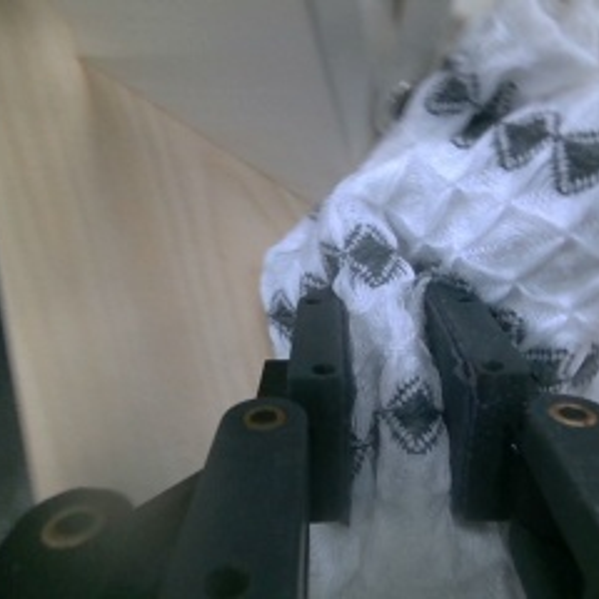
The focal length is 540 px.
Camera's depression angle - 62 degrees
